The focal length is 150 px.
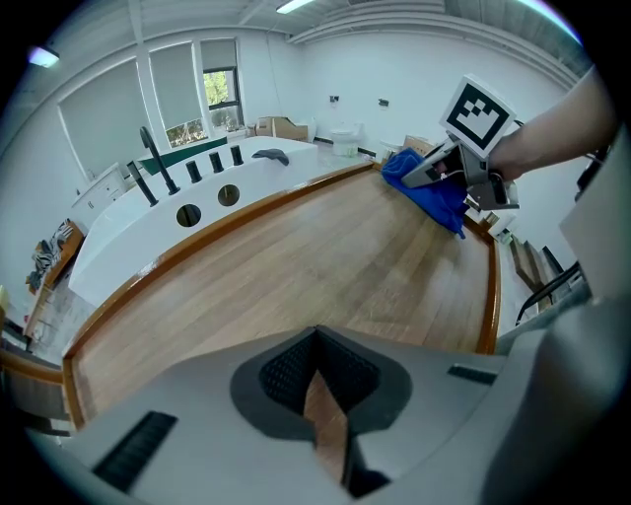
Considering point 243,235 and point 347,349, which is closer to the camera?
point 347,349

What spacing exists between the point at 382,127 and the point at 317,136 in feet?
5.46

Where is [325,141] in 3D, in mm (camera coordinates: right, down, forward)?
(278, -2695, 3076)

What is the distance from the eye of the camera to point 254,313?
0.365 feet

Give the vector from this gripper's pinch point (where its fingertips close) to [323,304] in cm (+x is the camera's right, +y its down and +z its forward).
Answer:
(0.0, -1.2, 1.0)

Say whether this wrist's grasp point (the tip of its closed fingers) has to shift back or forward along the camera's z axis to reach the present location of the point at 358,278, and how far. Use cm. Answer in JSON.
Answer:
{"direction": "forward", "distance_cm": 2.5}

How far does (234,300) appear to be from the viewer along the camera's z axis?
0.12 metres

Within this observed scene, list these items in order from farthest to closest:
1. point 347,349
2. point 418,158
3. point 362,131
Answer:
point 362,131 → point 418,158 → point 347,349

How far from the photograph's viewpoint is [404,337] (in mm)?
104

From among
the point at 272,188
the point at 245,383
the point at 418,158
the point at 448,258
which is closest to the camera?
the point at 245,383

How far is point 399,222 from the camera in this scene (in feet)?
0.61

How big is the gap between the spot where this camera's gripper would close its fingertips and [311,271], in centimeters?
4.7

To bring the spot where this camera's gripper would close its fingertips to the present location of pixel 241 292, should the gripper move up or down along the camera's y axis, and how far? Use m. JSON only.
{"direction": "up", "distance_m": 0.020}

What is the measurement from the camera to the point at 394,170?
0.21 meters

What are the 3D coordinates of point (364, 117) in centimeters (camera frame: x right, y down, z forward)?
(98.5, -268.5, 225.3)

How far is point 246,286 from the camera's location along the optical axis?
12.3cm

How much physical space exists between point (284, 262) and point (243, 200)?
690 mm

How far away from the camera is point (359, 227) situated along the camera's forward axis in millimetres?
174

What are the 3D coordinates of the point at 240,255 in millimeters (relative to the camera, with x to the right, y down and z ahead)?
(-74, 2, 140)

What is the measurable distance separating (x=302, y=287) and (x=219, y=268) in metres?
0.08

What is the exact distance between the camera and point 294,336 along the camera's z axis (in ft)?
0.30

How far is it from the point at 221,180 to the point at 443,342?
0.79 metres

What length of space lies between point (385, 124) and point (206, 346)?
3464 millimetres

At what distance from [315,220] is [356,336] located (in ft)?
0.43

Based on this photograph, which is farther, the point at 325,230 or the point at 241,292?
the point at 325,230

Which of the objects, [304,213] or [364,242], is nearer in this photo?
[364,242]

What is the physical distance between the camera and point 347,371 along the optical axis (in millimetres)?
73
